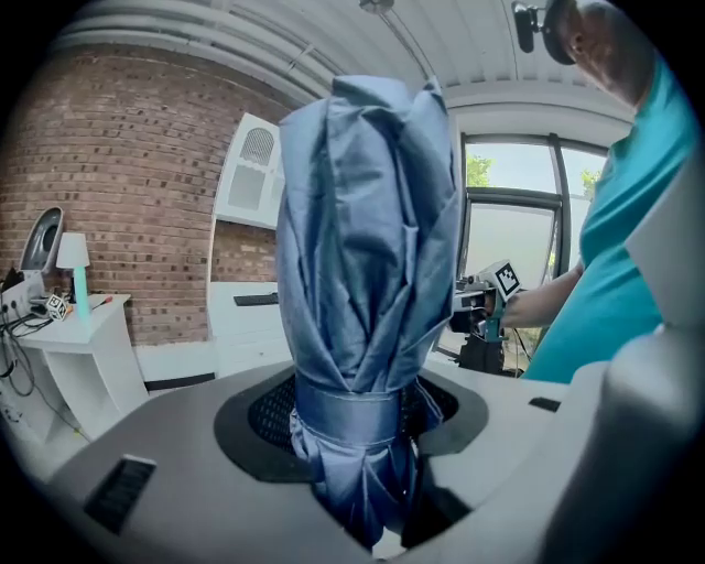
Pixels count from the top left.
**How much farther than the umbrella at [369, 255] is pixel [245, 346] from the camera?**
approximately 578 mm

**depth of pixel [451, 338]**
approximately 1389 mm

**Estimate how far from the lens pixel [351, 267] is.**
approximately 67 mm

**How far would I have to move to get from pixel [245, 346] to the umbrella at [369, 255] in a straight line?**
approximately 813 mm

